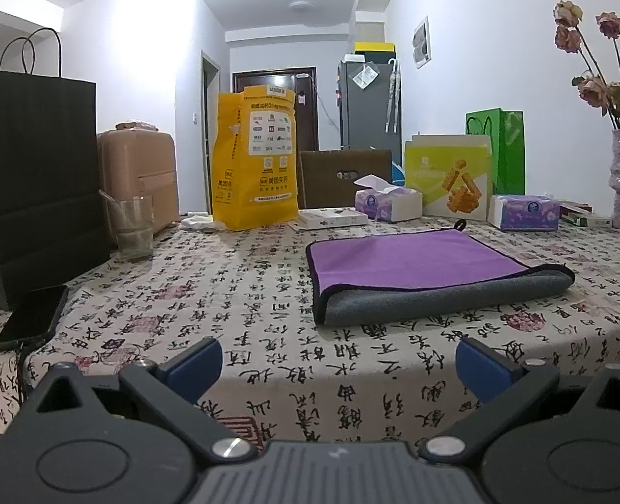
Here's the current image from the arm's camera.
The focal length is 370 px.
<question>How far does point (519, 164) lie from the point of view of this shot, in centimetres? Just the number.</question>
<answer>78.9</answer>
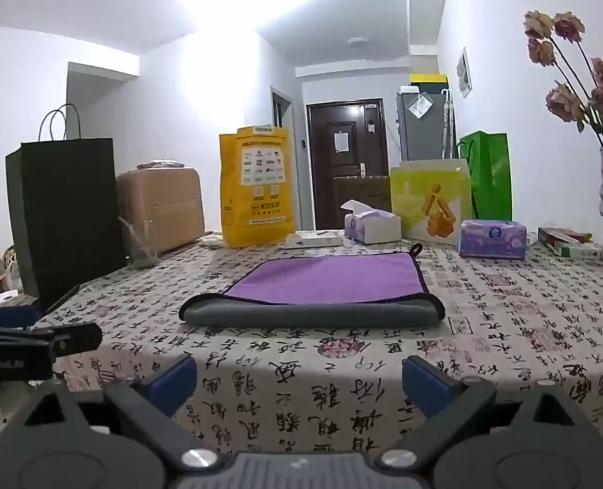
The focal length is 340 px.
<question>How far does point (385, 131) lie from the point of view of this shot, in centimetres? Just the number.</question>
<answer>483.5</answer>
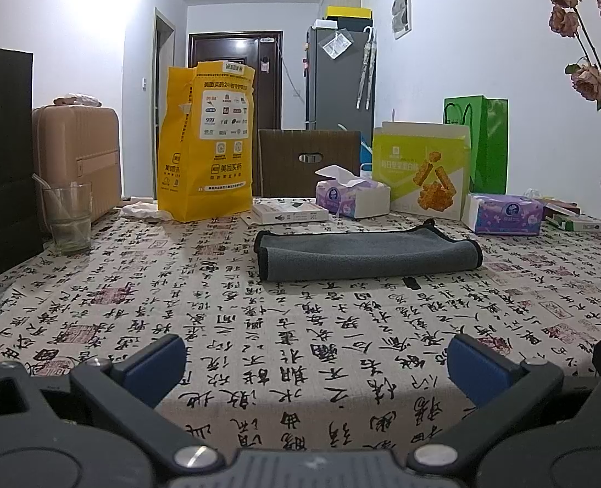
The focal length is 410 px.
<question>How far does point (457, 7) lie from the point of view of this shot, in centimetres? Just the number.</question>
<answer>159.0</answer>
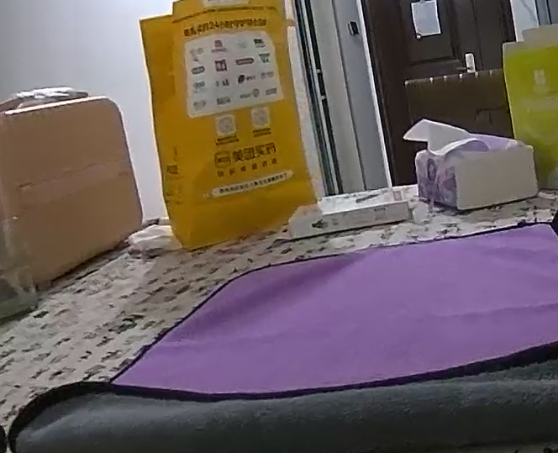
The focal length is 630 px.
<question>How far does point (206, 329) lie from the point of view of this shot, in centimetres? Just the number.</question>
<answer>43.6</answer>
